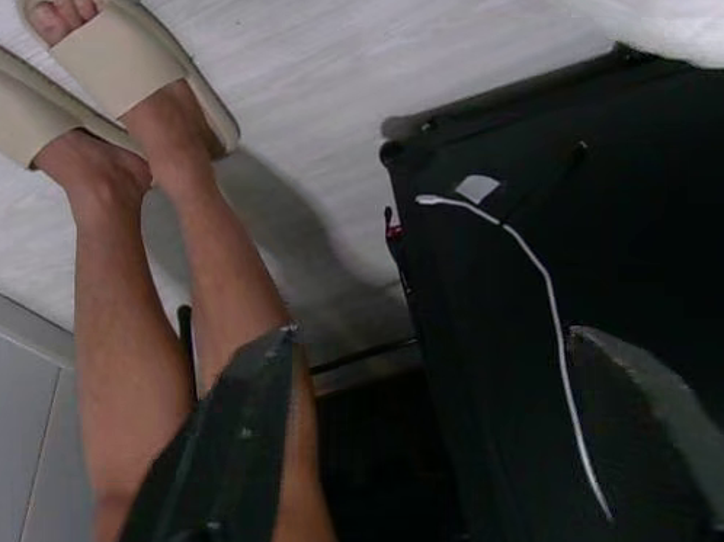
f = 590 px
The camera depth at pixel [352, 29] is 26.8 inches.
The camera depth at pixel [50, 115] is 27.0 inches.
The camera depth at pixel [295, 170] is 32.8 inches.
The camera depth at pixel [438, 121] is 30.3 inches.
The camera depth at pixel [314, 141] is 31.4 inches.
The camera depth at pixel [53, 395] is 38.2 inches.
